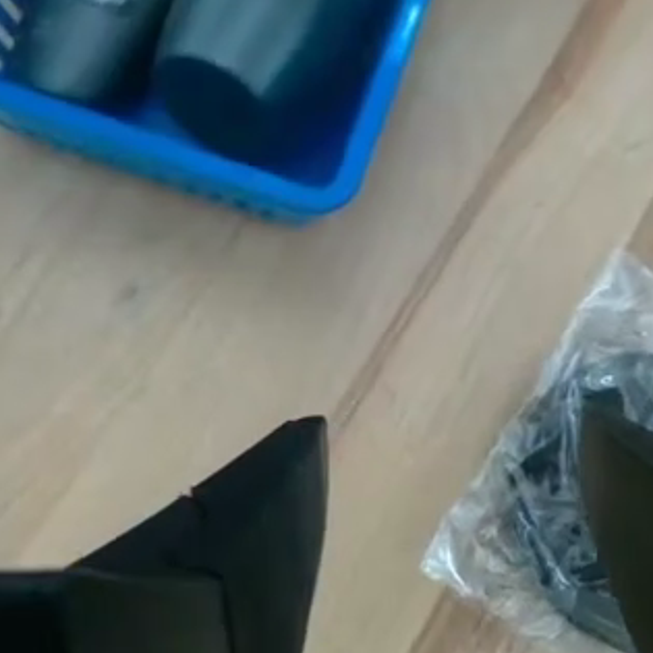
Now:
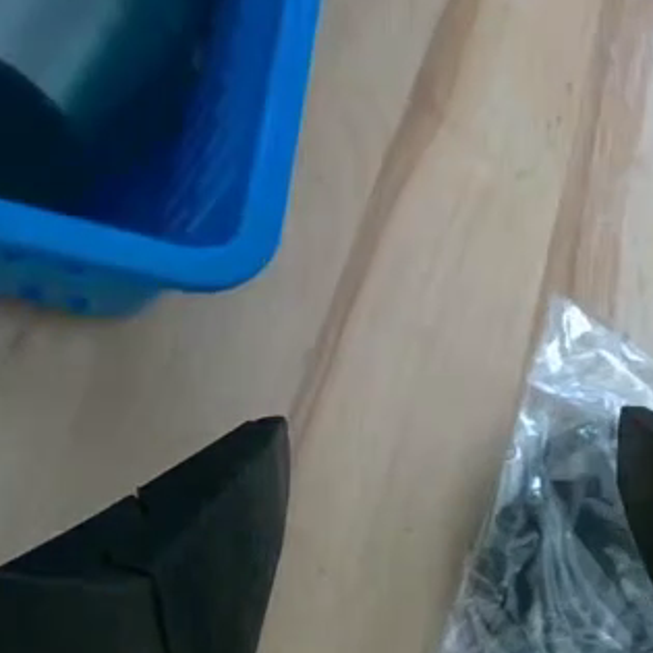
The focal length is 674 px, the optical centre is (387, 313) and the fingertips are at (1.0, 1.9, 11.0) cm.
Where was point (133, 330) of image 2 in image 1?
[305, 234]
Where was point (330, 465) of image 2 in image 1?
[422, 349]
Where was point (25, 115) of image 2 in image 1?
[243, 104]
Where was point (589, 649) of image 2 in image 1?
[581, 510]
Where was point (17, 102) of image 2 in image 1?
[239, 97]
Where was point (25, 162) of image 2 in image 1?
[246, 128]
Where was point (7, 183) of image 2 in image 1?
[237, 139]
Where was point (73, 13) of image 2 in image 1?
[272, 41]
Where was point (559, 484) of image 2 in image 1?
[583, 392]
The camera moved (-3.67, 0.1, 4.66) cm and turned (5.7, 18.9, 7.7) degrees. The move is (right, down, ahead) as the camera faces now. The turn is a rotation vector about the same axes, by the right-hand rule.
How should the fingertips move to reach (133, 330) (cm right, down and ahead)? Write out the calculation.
Same point in image 1: (305, 234)
Lens distortion: small
With the camera's turn undone = (305, 234) rotated by (-5.7, -18.9, -7.7) degrees = (56, 326)
Shift in x = 56 - 133 = -77 px
Pixels from centre = 56 - 387 = -331 px
Depth = (focal length · move right - pixels from centre · move ahead) / shift = (674 · (-3.67) - (-331) · 4.66) / (-77) = (-2473.58 - (-1542.46)) / (-77) = -931.12 / (-77) = 12.1 cm
Right of the camera = (x - centre x) · depth / focal length = (133 - 387) · 12.1 / 674 = -4.6 cm
Down from the camera = (y - centre y) · depth / focal length = (330 - 313) · 12.1 / 674 = 0.3 cm
Offset = (right, down, depth) - fingertips = (-4.6, 0.3, 12.1) - (1.0, 1.9, 11.0) = (-5.6, -1.6, 1.1) cm
If I closed now, would that point be between the fingertips? no
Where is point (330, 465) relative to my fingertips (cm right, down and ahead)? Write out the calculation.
Same point in image 1: (422, 349)
Lens distortion: small
With the camera's turn undone = (422, 349) rotated by (-5.7, -18.9, -7.7) degrees = (204, 430)
Shift in x = 204 - 330 = -126 px
Pixels from centre = 204 - 387 = -183 px
Depth = (focal length · move right - pixels from centre · move ahead) / shift = (674 · (-3.67) - (-183) · 4.66) / (-126) = (-2473.58 - (-852.78)) / (-126) = -1620.8 / (-126) = 12.9 cm
Right of the camera = (x - centre x) · depth / focal length = (330 - 387) · 12.9 / 674 = -1.1 cm
Down from the camera = (y - centre y) · depth / focal length = (465 - 313) · 12.9 / 674 = 2.9 cm
Offset = (right, down, depth) - fingertips = (-1.1, 2.9, 12.9) - (1.0, 1.9, 11.0) = (-2.1, 1.0, 1.9) cm
If I closed now, would that point be between the fingertips? maybe
